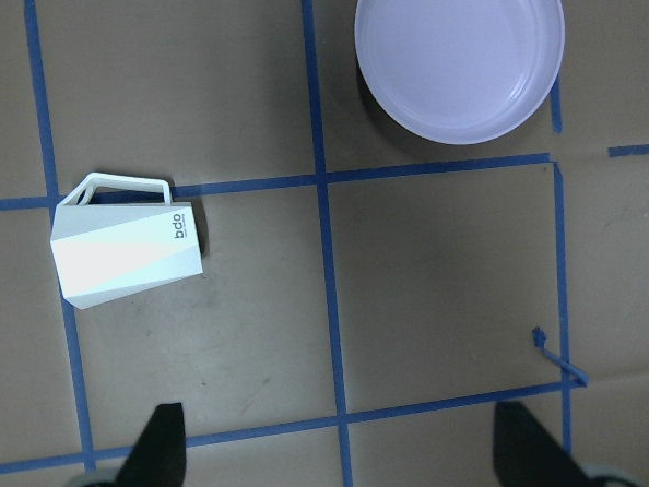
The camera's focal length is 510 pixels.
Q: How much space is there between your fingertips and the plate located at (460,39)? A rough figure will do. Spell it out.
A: Four hundred nineteen millimetres
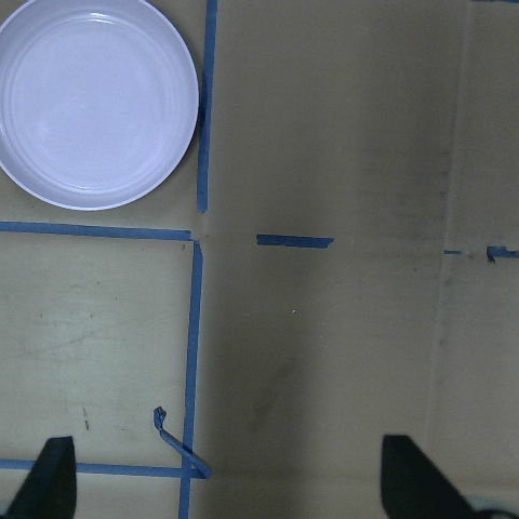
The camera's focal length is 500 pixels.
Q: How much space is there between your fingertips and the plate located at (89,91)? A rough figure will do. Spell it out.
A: Three hundred ninety-six millimetres
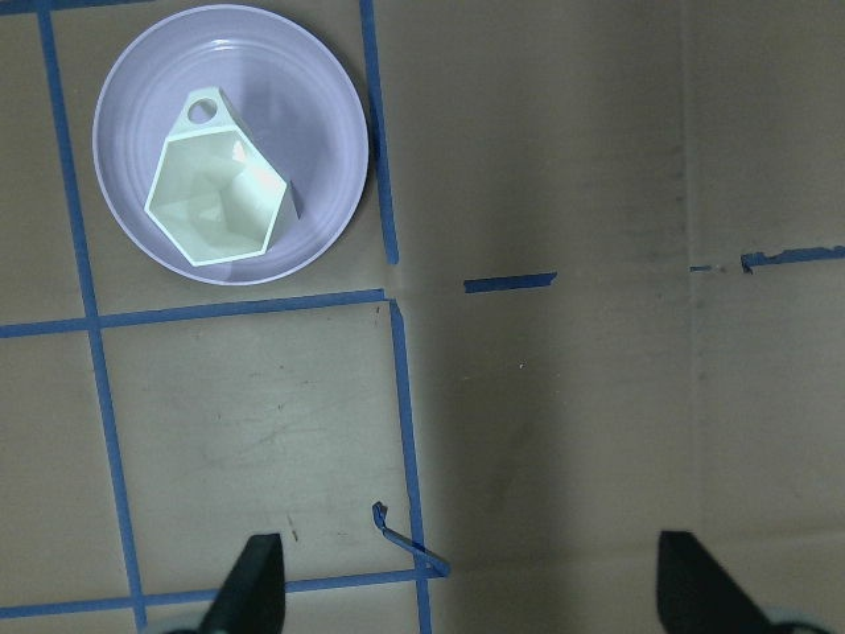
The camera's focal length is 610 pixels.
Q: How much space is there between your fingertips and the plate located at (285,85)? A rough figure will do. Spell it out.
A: Four hundred one millimetres
